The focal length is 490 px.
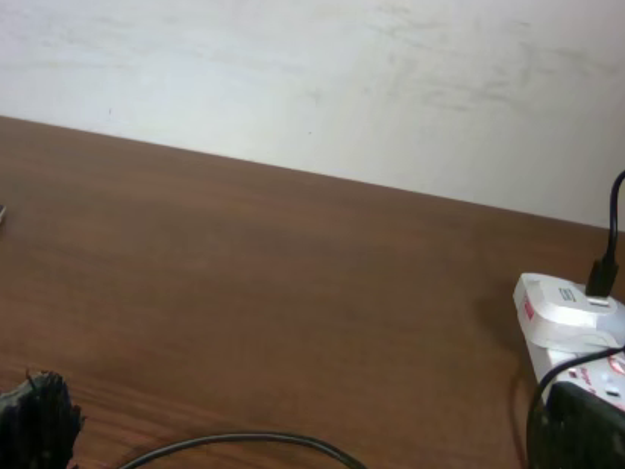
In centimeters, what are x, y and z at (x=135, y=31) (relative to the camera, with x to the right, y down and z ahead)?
(-21.2, -24.4, 58.1)

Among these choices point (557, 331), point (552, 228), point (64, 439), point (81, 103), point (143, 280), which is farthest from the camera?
point (81, 103)

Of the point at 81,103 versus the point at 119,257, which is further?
the point at 81,103

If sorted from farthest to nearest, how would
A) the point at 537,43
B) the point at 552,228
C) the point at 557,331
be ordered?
1. the point at 552,228
2. the point at 537,43
3. the point at 557,331

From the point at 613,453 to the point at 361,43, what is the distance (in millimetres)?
533

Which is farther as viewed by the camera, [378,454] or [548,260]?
[548,260]

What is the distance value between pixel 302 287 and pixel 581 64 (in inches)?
15.29

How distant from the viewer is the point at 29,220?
452 millimetres

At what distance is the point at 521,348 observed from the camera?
0.387 meters

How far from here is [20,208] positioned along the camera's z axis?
0.468 meters

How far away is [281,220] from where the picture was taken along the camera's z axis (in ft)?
1.689

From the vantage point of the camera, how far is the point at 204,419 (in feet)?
0.963

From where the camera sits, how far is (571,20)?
0.502m

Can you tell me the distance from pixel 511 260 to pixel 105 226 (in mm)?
405

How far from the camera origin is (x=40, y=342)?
0.328m

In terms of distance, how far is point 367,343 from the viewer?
1.211 feet

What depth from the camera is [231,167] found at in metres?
0.614

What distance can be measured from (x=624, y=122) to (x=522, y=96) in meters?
0.116

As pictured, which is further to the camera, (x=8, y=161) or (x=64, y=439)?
(x=8, y=161)

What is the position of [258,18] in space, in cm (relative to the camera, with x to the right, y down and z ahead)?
(-6.1, -24.4, 55.1)

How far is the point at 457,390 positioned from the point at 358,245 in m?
0.188

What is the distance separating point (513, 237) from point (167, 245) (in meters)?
0.373

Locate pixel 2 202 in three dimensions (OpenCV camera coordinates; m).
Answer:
(-0.300, -0.031, 0.472)
